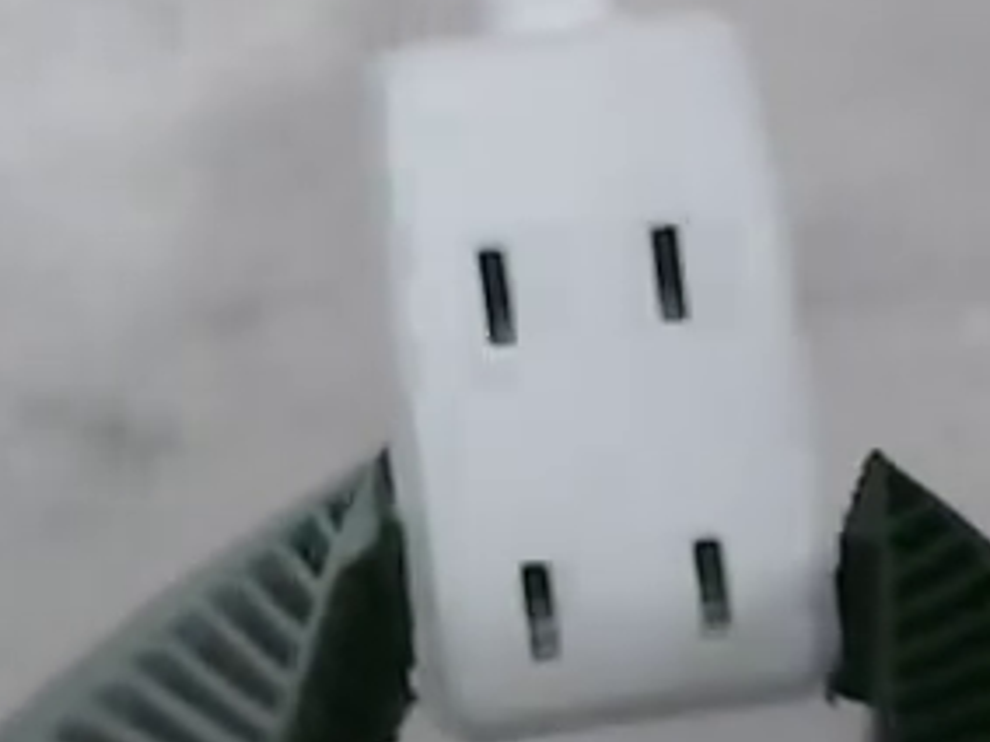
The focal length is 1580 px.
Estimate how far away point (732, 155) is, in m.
0.11
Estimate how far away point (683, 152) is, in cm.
10.8
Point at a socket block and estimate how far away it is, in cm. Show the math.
Position in the image: (589, 295)
Opposite edges: (553, 25), (638, 713)
Size in the image = sqrt((638 - 553)^2 + (713 - 25)^2) = 693 px
Physical size ≈ 4.7 cm
Depth = focal length * physical size / size in the image = 1580 * 4.7 / 693 = 10.7 cm
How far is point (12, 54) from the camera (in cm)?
14.9
